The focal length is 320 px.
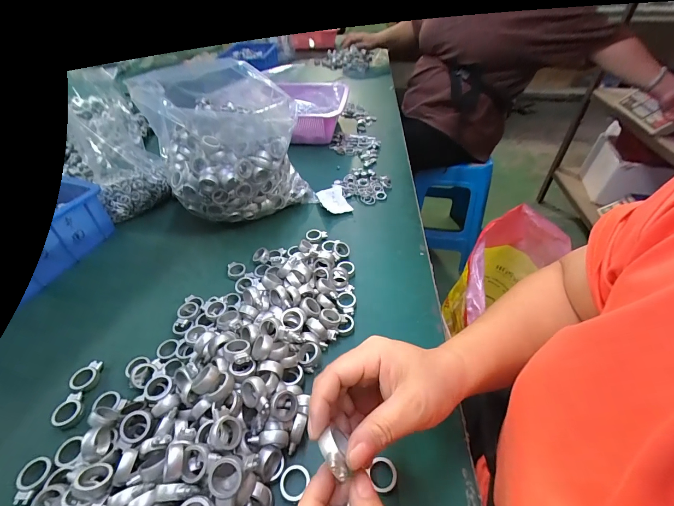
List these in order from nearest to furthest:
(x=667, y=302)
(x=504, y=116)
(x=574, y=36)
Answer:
1. (x=667, y=302)
2. (x=574, y=36)
3. (x=504, y=116)

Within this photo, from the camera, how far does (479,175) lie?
1083mm

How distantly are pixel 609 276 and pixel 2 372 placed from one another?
1.994 ft

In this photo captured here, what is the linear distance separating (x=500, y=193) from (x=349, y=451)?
5.567 ft

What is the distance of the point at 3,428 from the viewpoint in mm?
317

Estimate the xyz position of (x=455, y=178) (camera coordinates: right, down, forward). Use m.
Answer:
(0.407, -0.256, 1.087)

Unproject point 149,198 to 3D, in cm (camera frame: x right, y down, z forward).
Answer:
(-34.0, -9.9, 57.3)

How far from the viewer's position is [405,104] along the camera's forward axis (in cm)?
95.4

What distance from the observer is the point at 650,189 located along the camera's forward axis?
1.144 m

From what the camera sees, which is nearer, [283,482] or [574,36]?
[283,482]

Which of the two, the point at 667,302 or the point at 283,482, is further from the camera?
the point at 283,482

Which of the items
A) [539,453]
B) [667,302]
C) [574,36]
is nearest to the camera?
[667,302]

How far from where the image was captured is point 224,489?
9.40 inches

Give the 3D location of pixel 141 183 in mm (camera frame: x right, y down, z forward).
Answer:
(-347, -122, 560)

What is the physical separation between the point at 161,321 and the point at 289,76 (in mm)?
695

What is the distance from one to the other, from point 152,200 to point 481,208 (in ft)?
3.530

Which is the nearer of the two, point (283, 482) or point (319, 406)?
point (319, 406)

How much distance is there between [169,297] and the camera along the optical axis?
0.434 metres

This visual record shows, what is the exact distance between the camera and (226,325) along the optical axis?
0.350m

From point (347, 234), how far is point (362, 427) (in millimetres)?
344

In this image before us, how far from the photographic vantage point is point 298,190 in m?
0.571

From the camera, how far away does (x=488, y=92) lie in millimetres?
805

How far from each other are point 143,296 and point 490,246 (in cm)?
71.7
